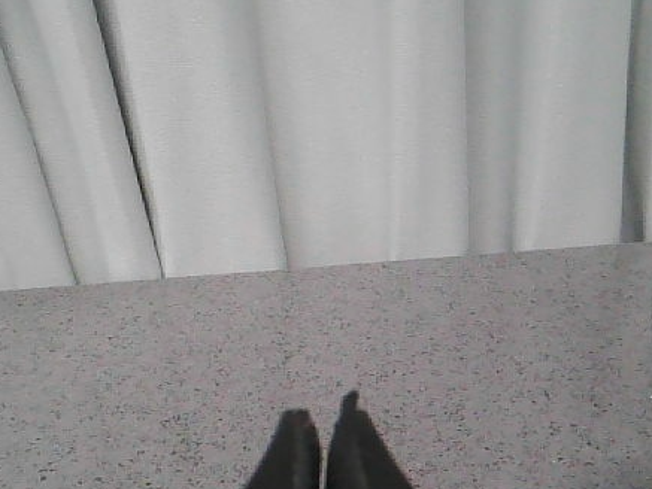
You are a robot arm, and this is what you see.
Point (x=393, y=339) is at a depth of 52.7 cm.
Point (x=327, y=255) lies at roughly 64.2 cm from the camera.
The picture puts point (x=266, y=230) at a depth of 60.6 cm.
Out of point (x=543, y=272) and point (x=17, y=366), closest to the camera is point (x=17, y=366).
